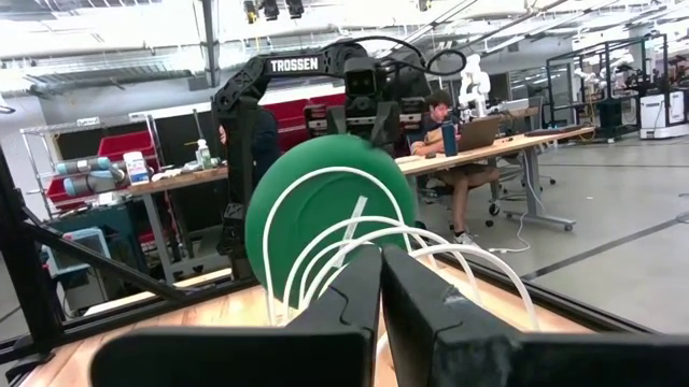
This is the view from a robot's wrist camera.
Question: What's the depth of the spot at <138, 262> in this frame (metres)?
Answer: 2.250 metres

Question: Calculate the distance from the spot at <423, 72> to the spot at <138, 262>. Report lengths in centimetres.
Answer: 233.2 centimetres

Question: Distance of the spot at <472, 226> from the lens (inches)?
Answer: 120.0 inches

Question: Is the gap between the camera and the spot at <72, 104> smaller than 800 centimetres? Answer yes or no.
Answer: Yes

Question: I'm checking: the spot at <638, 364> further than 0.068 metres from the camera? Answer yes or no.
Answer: No

